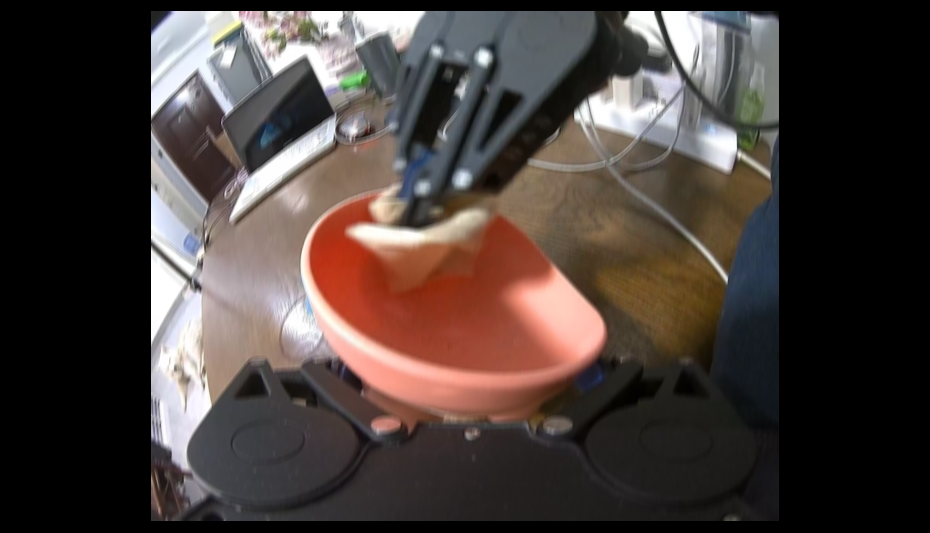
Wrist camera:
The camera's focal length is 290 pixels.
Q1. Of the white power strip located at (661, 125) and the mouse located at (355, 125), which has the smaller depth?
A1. The white power strip.

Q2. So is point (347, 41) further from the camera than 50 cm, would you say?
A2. Yes.

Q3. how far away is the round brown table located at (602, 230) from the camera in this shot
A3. Approx. 23.1 cm.

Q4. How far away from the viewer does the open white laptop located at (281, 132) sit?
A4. Approx. 60.6 cm.

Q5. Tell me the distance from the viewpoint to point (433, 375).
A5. Approx. 7.6 cm.

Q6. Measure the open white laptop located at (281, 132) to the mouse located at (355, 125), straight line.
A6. Approx. 33.6 cm.

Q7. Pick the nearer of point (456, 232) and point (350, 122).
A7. Point (456, 232).

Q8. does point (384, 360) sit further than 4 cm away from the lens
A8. Yes.

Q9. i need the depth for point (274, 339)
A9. Approx. 26.9 cm.

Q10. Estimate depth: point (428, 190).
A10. Approx. 12.2 cm.

